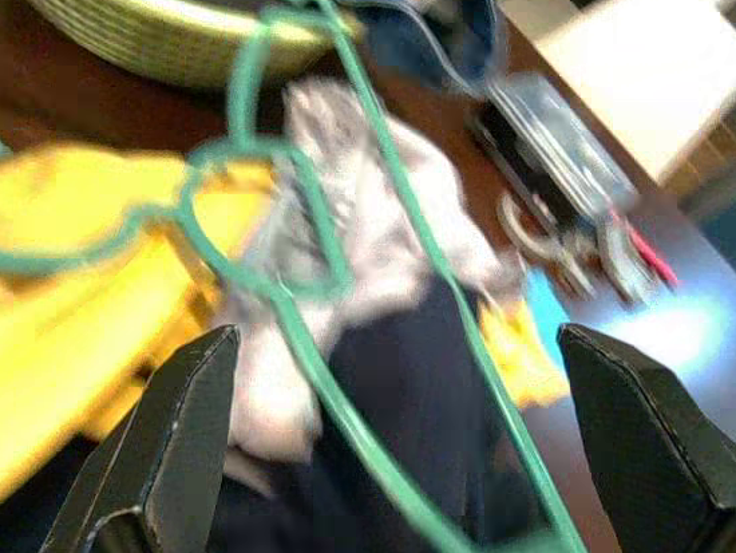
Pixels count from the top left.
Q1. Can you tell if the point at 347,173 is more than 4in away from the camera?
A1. Yes

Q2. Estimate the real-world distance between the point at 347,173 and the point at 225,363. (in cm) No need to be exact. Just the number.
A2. 16

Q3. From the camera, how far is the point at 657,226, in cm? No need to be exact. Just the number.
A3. 47

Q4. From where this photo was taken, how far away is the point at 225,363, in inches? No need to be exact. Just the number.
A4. 4

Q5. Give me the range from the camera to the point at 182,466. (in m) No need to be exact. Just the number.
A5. 0.08

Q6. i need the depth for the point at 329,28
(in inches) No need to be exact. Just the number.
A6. 11

